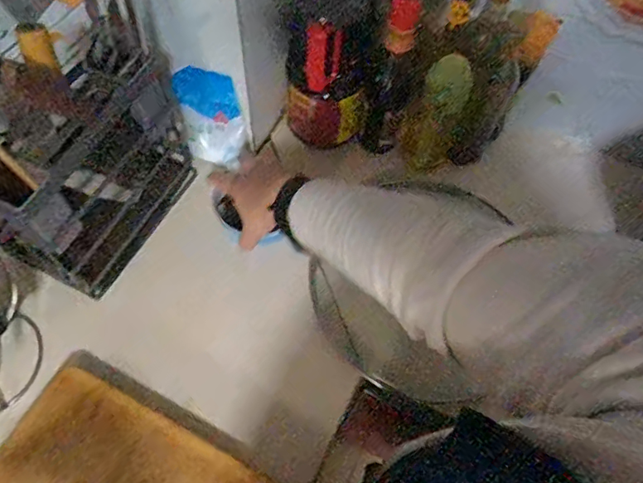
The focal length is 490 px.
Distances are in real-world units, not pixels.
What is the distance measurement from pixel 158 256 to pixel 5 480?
0.367 m

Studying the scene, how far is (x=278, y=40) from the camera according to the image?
2.196ft

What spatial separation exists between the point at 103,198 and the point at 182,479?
0.333m

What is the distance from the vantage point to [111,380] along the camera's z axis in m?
0.600

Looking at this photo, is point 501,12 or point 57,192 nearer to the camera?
point 57,192

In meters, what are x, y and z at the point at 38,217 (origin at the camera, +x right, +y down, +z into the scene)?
(-0.303, -0.026, 0.530)

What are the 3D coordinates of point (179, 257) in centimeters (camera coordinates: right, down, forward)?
(-23.2, 2.6, 80.6)

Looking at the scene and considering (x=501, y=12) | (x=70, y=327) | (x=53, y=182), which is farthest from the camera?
(x=70, y=327)

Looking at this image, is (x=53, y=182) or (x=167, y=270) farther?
(x=167, y=270)

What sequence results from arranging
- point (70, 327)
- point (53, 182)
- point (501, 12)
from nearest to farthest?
1. point (53, 182)
2. point (501, 12)
3. point (70, 327)

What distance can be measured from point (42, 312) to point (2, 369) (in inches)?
5.14

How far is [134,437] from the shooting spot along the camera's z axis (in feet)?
1.841

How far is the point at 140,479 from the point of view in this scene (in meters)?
0.541

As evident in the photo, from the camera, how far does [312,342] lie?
65.0cm

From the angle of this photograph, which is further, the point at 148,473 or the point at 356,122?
the point at 356,122

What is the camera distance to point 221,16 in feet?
1.861

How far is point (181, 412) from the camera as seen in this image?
1.954 ft

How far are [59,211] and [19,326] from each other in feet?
0.601

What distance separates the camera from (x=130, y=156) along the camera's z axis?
0.592m

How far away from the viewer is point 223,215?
0.658 m

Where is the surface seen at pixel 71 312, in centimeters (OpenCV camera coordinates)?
(-37.3, 10.6, 74.1)

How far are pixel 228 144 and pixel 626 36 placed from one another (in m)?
0.580

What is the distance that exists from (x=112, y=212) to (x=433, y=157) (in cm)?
45.4
